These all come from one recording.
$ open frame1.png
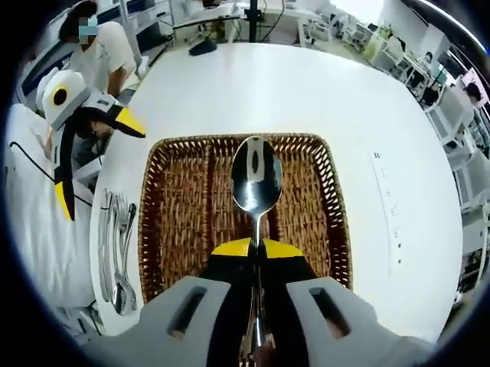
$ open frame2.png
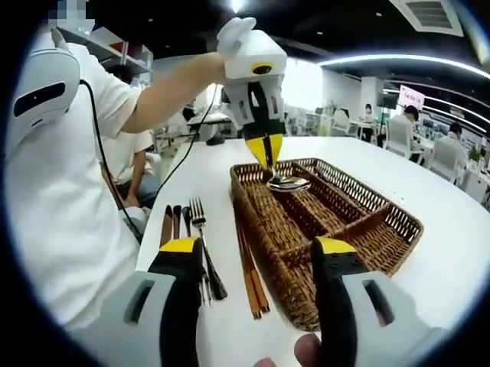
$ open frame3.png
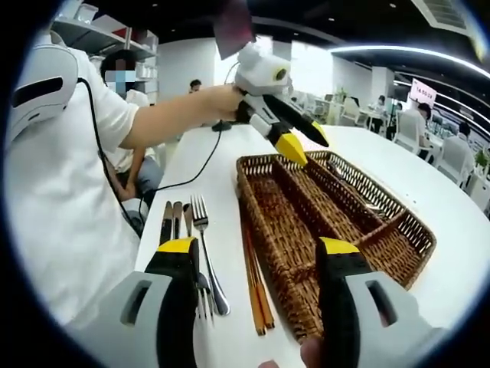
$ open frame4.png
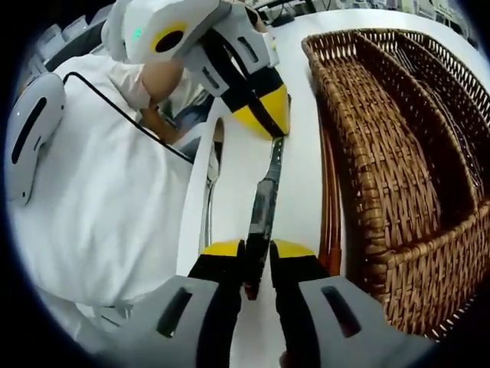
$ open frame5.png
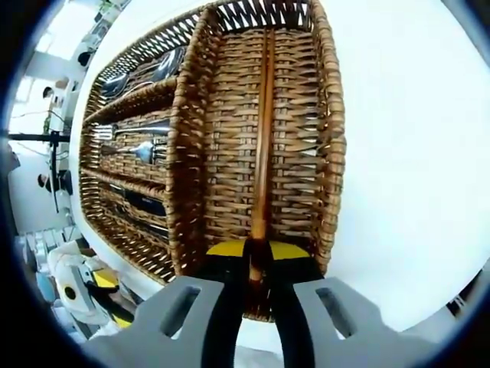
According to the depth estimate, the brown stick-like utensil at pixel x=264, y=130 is 4.4 in from the camera.
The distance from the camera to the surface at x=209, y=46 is 4.2 in.
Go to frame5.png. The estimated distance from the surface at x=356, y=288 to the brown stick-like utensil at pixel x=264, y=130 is 6.9 in.
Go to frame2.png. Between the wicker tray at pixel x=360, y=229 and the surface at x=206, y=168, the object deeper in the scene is the surface at x=206, y=168.
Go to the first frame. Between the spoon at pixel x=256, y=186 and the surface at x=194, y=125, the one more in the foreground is the spoon at pixel x=256, y=186.
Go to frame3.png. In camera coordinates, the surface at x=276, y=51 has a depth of 128.7 in.
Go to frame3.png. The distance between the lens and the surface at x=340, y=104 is 118.5 in.
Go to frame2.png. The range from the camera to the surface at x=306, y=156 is 23.6 in.
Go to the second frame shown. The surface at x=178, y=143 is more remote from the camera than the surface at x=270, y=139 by 118.8 in.
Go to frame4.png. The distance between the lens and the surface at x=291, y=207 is 5.2 in.
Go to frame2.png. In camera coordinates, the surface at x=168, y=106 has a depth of 10.1 in.
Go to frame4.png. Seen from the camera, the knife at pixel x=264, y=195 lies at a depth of 5.7 in.
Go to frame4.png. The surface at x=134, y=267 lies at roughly 5.4 in from the camera.
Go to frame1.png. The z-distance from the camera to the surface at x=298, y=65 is 15.4 in.
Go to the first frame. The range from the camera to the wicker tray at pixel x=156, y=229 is 7.2 in.
